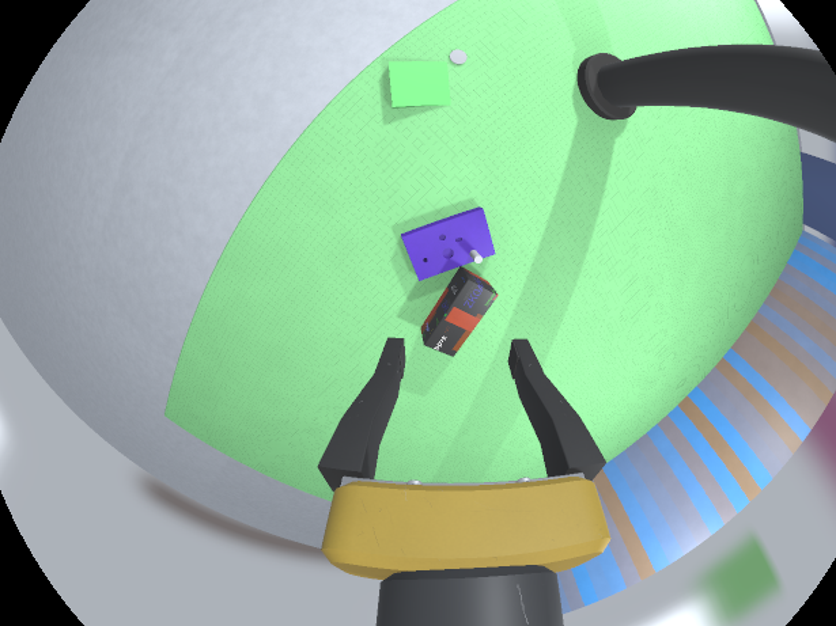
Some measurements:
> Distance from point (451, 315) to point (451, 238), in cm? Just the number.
8.6
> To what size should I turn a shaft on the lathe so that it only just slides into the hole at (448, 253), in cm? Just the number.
1.3
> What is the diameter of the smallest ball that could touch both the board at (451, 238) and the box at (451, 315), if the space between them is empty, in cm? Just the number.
0.5
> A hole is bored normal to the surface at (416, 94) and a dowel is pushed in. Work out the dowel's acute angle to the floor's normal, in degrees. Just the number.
10
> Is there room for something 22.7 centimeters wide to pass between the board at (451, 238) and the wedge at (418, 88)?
Nope.
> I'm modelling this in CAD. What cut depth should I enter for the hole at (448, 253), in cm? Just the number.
0.4
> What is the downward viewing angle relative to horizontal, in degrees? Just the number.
60
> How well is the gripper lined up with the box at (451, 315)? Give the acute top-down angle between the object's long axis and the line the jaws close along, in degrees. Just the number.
59
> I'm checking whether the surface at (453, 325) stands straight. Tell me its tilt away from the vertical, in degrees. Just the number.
90
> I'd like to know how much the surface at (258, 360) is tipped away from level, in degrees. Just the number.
0
